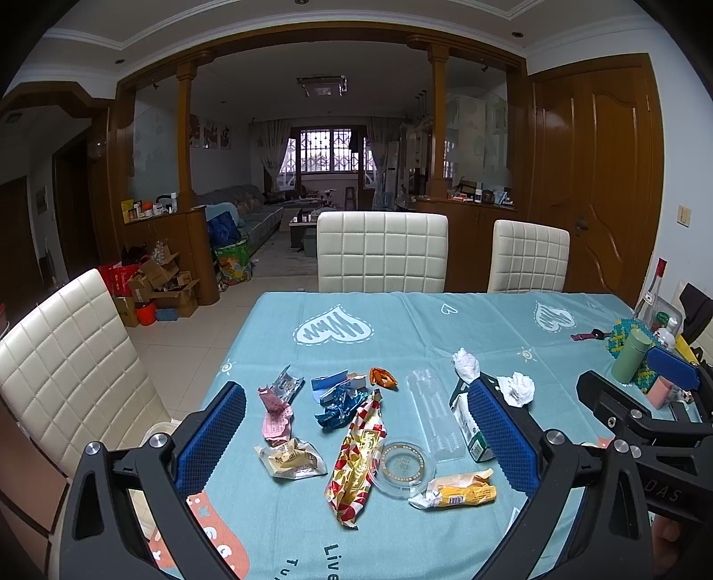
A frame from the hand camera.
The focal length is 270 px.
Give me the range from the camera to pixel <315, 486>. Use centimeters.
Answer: 27.8 centimeters
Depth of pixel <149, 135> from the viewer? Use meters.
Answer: 1.666 meters
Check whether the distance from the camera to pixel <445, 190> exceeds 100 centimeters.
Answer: yep
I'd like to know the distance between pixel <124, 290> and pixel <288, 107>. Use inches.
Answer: 171.6 inches
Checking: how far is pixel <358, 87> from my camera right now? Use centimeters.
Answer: 328.8 centimeters
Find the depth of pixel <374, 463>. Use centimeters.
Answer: 30.0 centimeters
